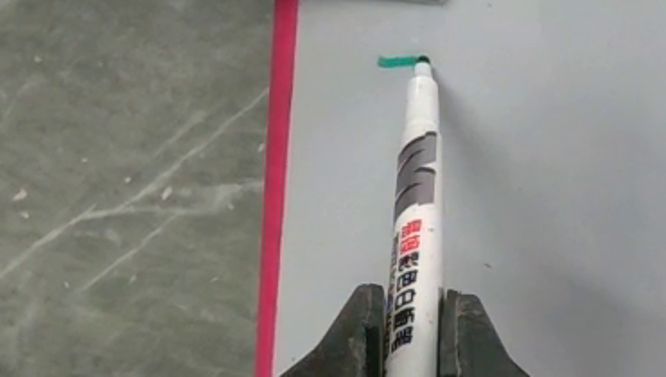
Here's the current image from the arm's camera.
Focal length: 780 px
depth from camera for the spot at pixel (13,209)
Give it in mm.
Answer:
402 millimetres
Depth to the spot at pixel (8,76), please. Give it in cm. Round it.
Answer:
42 centimetres
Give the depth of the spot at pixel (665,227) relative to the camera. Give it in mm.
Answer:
231 millimetres
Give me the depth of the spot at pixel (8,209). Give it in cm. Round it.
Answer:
40 centimetres
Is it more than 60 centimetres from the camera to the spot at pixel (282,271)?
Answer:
no
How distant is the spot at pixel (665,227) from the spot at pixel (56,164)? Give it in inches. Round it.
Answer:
12 inches
